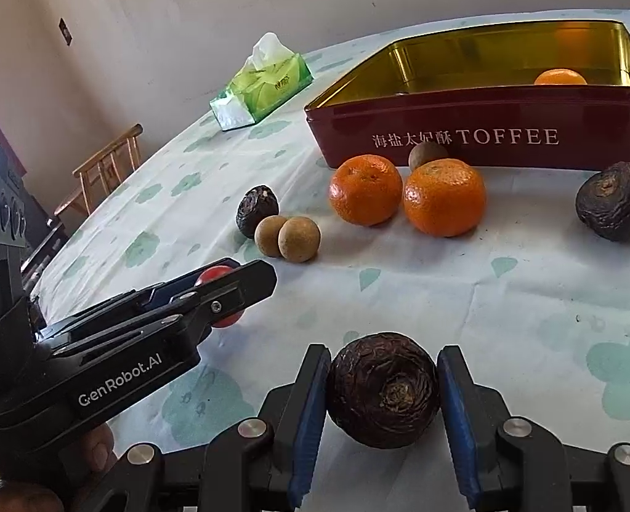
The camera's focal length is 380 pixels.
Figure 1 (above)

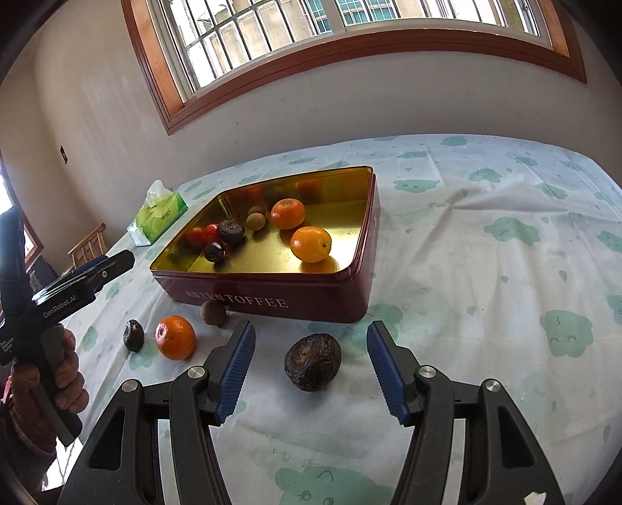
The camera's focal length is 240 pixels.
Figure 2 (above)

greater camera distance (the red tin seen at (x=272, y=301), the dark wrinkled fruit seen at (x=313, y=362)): The red tin
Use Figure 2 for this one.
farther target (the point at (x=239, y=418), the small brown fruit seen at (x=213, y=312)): The small brown fruit seen at (x=213, y=312)
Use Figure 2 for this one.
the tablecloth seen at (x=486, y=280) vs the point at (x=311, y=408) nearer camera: The point at (x=311, y=408)
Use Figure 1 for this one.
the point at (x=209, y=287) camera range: 0.165 m
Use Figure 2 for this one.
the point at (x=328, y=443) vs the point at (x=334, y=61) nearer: The point at (x=328, y=443)
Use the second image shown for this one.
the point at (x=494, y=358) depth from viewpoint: 0.111 m
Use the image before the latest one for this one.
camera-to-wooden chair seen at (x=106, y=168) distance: 1.305 m
